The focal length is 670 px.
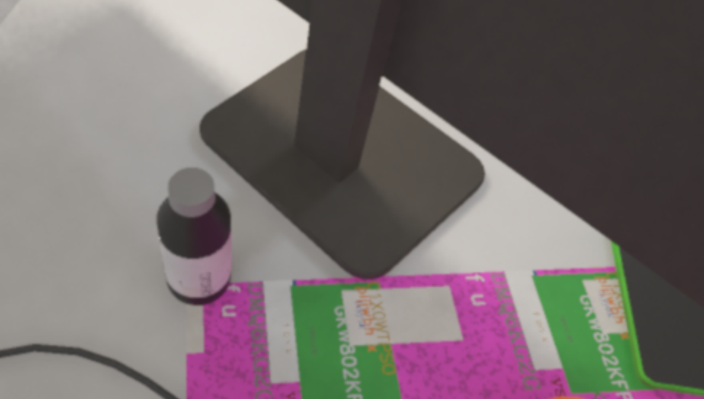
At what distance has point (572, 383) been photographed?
519mm

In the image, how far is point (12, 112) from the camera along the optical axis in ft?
1.896

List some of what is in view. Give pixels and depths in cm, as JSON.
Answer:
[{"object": "monitor", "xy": [547, 28], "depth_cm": 38.2}, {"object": "bottle", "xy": [195, 238], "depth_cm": 42.9}]

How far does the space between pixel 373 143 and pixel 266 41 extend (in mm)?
168

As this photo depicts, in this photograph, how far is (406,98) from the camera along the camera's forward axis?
656 millimetres

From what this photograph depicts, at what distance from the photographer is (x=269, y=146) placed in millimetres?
587

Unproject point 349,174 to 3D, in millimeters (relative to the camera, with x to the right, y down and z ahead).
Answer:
(-3, -23, 581)

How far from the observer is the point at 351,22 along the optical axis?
445mm

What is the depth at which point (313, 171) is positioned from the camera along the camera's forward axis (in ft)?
1.898

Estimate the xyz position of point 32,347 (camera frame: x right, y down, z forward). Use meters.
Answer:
(-0.230, 0.107, 0.459)

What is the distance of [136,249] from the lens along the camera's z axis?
20.53 inches

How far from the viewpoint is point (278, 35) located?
0.682 metres

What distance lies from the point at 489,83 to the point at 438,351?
204mm
